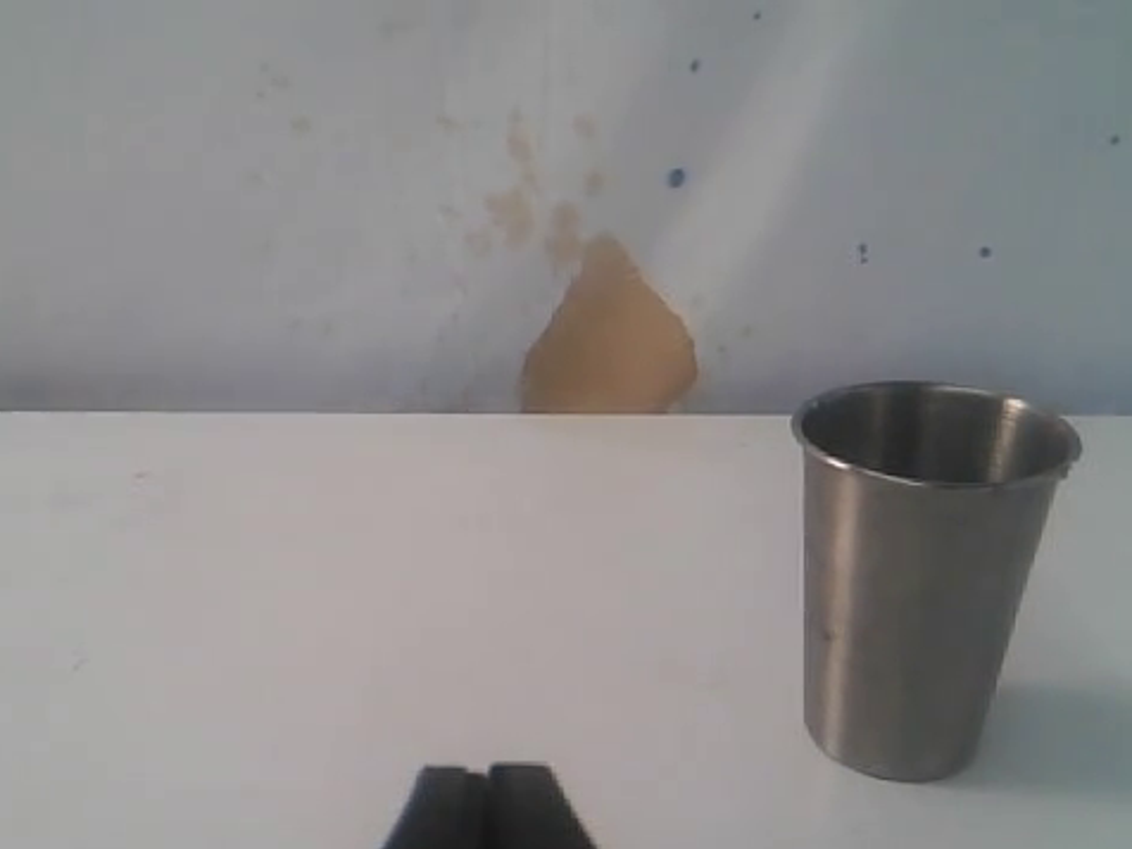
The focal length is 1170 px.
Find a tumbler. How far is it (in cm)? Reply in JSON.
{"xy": [931, 581], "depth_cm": 37.0}
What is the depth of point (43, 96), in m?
0.713
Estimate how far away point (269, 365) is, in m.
0.780
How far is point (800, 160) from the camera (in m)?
0.683
